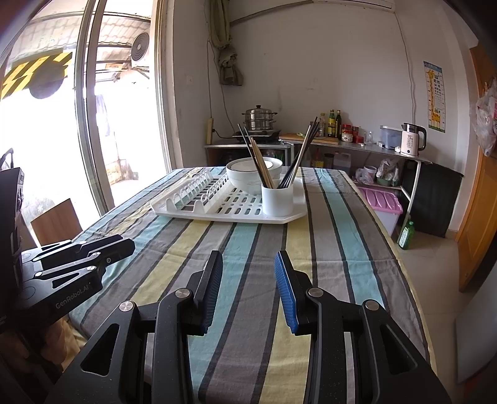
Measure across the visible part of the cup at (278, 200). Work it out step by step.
Physical size ~ 6.5 cm
Opposite edges: (262, 201), (293, 200)
Size in pixels = sqrt((293 - 262)**2 + (201 - 200)**2) = 31 px
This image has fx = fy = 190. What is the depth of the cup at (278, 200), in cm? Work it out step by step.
Depth = focal length * physical size / size in pixels = 190 * 6.5 / 31 = 39.8 cm
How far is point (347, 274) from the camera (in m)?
0.247
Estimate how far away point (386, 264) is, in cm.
24.7
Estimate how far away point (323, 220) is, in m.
0.386
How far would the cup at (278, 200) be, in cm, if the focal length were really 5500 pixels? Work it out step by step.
Depth = focal length * physical size / size in pixels = 5500 * 6.5 / 31 = 1153.2 cm
